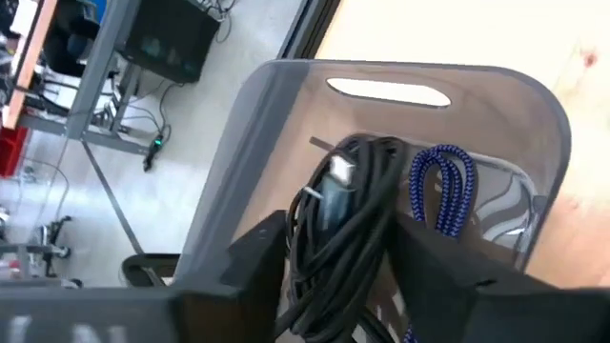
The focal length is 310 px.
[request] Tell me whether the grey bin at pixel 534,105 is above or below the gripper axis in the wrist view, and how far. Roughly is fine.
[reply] Up: 0.04 metres.
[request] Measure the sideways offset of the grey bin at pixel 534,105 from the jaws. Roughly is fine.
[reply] Right: 0.10 metres.
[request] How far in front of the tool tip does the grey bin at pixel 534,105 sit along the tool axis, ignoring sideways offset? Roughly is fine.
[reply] 0.06 metres.
